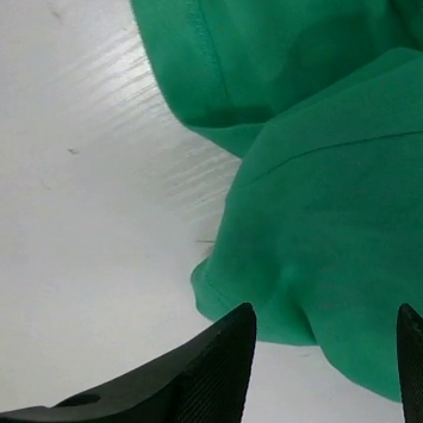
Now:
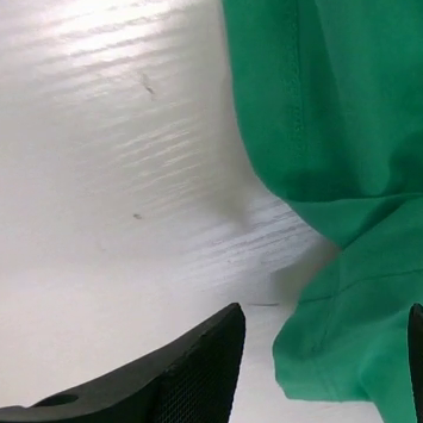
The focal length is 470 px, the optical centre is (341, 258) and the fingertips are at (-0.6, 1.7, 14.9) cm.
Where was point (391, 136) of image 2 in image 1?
[288, 29]
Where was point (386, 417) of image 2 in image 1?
[340, 364]
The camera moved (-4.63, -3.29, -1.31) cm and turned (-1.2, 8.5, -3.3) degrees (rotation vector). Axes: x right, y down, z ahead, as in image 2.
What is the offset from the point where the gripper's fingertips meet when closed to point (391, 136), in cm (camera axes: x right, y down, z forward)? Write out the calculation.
Same point in image 1: (288, 29)
Lens distortion: small
Corrected for the turn = (288, 29) rotated by (1.2, -8.5, 3.3) degrees = (229, 6)
Parallax in x = 229 - 391 = -162 px
Pixels from centre = 229 - 341 = -112 px
Depth = (focal length * move right - pixels from centre * move ahead) / parallax = (470 * (-4.63) - (-112) * (-1.31)) / (-162) = (-2176.1 - 146.72) / (-162) = -2322.82 / (-162) = 14.3 cm
Right of the camera = (x - centre x) * depth / focal length = (391 - 341) * 14.3 / 470 = 1.5 cm
Down from the camera = (y - centre y) * depth / focal length = (136 - 258) * 14.3 / 470 = -3.7 cm
Offset = (right, down, depth) - fingertips = (1.5, -3.7, 14.3) - (-0.6, 1.7, 14.9) = (2.1, -5.4, -0.6) cm
Between the fingers? no
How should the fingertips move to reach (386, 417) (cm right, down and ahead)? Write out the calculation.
Same point in image 1: (340, 364)
Lens distortion: small
Corrected for the turn = (340, 364) rotated by (1.2, -8.5, 3.3) degrees = (264, 353)
Parallax in x = 264 - 386 = -122 px
Pixels from centre = 264 - 341 = -77 px
Depth = (focal length * move right - pixels from centre * move ahead) / parallax = (470 * (-4.63) - (-77) * (-1.31)) / (-122) = (-2176.1 - 100.87) / (-122) = -2276.97 / (-122) = 18.7 cm
Right of the camera = (x - centre x) * depth / focal length = (386 - 341) * 18.7 / 470 = 1.8 cm
Down from the camera = (y - centre y) * depth / focal length = (417 - 258) * 18.7 / 470 = 6.3 cm
Offset = (right, down, depth) - fingertips = (1.8, 6.3, 18.7) - (-0.6, 1.7, 14.9) = (2.4, 4.6, 3.8) cm
Between the fingers? no
